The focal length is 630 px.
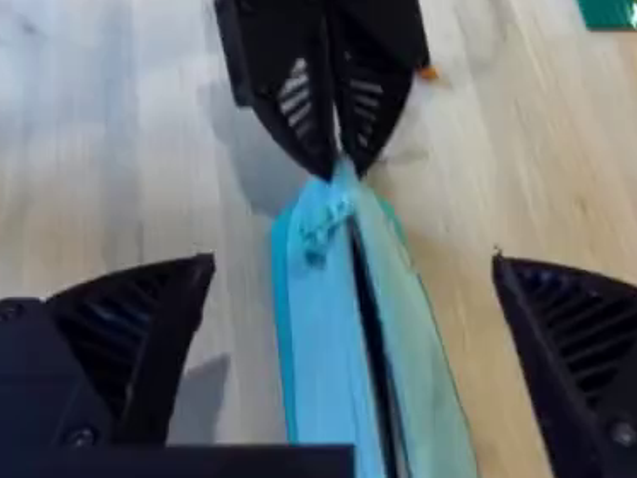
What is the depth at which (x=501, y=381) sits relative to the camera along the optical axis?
365 mm

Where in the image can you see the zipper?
(368, 367)

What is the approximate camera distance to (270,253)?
1.216 ft

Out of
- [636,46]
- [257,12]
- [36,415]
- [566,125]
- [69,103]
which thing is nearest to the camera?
[36,415]

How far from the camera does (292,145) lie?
0.933 ft

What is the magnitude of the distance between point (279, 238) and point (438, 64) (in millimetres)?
178

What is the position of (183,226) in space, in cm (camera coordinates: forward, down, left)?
(37.2, -0.8, 7.9)

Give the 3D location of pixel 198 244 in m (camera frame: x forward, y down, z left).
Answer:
(0.369, 0.003, 0.070)

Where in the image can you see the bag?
(340, 342)

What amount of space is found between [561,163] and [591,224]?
0.047 metres

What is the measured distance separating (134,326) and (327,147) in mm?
163

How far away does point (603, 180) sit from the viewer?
16.53 inches

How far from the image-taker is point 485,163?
1.352ft

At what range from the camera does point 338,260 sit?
290 millimetres

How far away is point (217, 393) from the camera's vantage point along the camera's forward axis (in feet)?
1.130

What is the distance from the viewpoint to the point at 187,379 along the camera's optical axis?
345 millimetres

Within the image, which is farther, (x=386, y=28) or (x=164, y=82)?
(x=164, y=82)

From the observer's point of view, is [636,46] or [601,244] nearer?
[601,244]

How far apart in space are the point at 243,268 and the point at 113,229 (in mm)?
78
